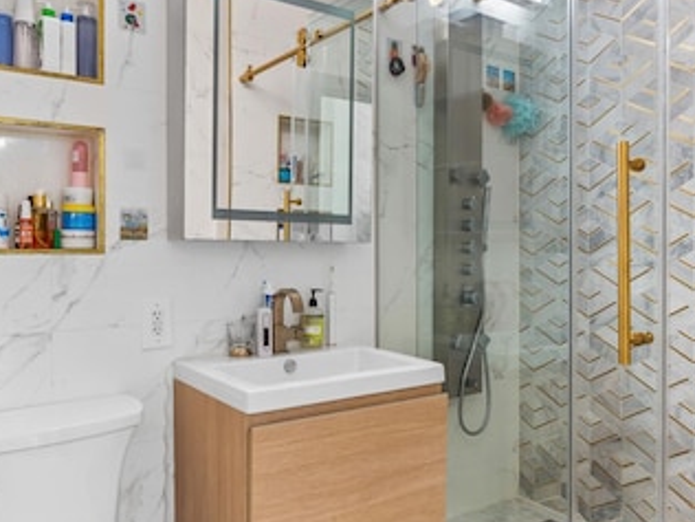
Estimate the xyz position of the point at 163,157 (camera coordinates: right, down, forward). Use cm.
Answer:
(-52, -29, 197)

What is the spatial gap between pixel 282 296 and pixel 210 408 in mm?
514

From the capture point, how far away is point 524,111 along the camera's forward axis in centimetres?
196

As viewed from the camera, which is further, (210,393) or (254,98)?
(254,98)

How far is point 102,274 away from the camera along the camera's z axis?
1.86m

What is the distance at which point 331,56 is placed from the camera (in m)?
2.26

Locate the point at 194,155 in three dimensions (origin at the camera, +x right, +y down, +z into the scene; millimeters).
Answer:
(-423, -290, 1938)

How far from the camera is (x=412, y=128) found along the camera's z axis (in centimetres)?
233

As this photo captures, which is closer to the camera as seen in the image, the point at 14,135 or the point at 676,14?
the point at 14,135

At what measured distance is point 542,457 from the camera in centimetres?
195

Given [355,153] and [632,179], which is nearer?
[632,179]

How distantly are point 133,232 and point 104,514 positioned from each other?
73 cm

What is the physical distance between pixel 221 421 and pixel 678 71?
185 cm

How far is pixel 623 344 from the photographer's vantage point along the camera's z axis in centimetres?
163

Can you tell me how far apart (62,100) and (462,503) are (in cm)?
161

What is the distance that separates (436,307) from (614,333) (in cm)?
68

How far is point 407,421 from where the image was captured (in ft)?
6.03

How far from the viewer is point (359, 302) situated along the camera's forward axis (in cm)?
239

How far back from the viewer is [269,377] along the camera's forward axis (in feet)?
6.72

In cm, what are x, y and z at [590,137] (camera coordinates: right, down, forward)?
(62, -31, 180)

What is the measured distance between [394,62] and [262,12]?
1.59 feet
